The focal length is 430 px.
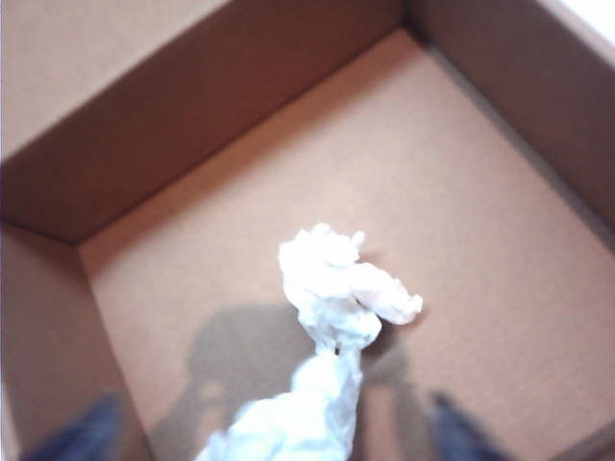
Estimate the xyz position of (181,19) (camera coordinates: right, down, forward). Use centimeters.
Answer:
(-4.8, -7.6, 15.7)

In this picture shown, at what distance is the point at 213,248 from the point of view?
0.643 ft

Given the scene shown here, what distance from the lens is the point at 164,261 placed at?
200mm

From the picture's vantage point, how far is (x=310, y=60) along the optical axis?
0.641 feet

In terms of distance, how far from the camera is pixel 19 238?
0.572 ft

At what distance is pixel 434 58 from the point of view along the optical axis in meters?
0.20

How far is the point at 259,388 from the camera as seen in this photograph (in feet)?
0.57

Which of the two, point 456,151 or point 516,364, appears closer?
point 516,364

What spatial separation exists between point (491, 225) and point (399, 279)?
0.04m

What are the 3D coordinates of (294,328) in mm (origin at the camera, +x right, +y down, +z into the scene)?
(-9, 40, 177)

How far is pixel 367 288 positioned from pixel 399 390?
0.136 feet

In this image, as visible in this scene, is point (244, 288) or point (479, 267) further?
point (244, 288)

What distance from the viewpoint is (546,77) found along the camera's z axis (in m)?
0.15

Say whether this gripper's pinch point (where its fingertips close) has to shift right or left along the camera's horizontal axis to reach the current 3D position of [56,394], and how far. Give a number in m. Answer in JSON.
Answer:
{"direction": "left", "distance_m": 0.076}

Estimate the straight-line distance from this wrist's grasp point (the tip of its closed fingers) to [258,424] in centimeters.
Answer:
3.6

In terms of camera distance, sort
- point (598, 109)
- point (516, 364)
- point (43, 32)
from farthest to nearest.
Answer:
point (43, 32) > point (516, 364) > point (598, 109)

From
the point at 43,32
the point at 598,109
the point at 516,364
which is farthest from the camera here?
the point at 43,32

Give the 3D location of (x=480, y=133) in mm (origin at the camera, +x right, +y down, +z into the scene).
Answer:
(68, -41, 181)

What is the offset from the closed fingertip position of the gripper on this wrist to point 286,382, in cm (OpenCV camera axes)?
(-0.2, 2.2, 7.7)

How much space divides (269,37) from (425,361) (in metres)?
0.14

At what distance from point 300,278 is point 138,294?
8.5 cm

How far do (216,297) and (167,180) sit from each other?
0.06m

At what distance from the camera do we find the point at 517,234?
0.547ft

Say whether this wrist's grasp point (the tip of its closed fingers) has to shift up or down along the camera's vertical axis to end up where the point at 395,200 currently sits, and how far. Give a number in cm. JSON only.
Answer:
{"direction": "up", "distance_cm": 5.1}

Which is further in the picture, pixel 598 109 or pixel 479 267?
pixel 479 267

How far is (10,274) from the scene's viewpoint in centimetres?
15.7

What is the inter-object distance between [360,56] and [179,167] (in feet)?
0.33
